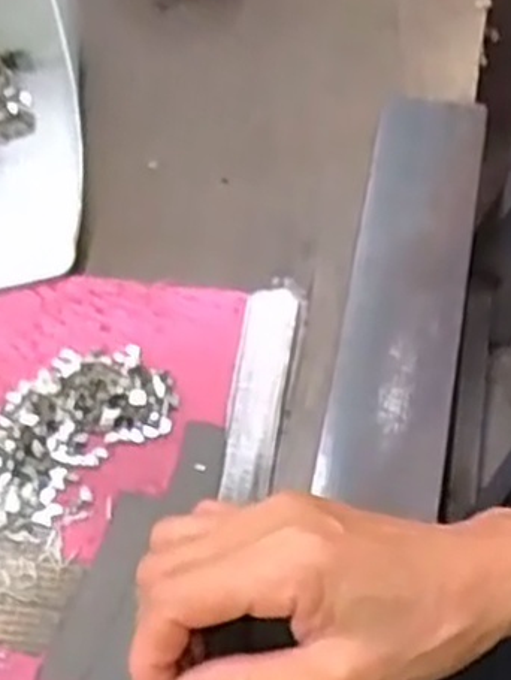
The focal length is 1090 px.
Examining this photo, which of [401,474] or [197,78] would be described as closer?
[401,474]

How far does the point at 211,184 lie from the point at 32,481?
0.567 feet

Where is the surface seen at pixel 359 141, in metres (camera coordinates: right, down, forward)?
(0.048, -0.091, 0.515)

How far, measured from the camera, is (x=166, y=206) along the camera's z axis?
516mm

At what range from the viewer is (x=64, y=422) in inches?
16.97

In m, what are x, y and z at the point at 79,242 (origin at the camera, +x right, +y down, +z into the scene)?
(-0.079, -0.043, 0.497)

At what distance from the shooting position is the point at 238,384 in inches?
17.28

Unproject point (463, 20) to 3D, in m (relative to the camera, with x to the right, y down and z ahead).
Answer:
(0.104, -0.158, 0.561)

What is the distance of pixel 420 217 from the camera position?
48.5cm

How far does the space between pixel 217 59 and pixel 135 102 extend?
0.161 ft

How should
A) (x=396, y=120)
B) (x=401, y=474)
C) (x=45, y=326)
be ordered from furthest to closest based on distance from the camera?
1. (x=396, y=120)
2. (x=45, y=326)
3. (x=401, y=474)

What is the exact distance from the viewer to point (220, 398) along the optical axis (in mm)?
436

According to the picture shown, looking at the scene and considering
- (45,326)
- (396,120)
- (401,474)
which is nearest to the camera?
(401,474)

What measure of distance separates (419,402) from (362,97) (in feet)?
0.547

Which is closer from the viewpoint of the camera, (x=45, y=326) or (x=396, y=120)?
(x=45, y=326)

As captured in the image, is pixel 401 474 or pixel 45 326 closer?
pixel 401 474

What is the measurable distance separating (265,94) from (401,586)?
28.1cm

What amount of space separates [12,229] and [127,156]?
69 millimetres

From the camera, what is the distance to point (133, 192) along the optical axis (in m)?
0.518

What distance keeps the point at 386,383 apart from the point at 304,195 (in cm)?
11.0

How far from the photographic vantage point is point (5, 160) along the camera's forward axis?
20.34 inches

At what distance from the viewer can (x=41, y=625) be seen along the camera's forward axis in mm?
392

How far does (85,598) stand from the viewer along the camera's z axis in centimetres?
39.7
